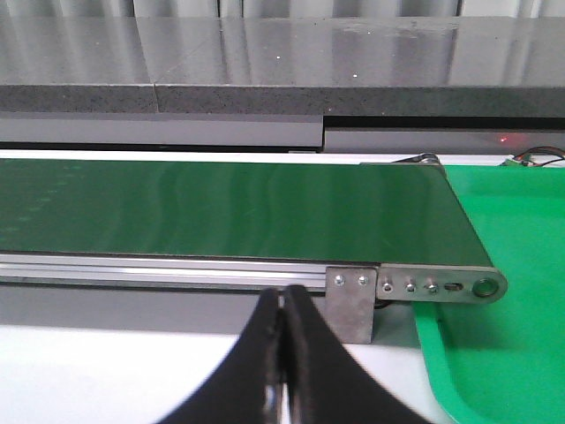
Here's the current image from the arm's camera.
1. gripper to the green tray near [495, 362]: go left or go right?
Right
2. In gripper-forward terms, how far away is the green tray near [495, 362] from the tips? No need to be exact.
About 14 centimetres
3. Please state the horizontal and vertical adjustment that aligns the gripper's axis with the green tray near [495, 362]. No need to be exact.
Right: 14 centimetres and down: 13 centimetres
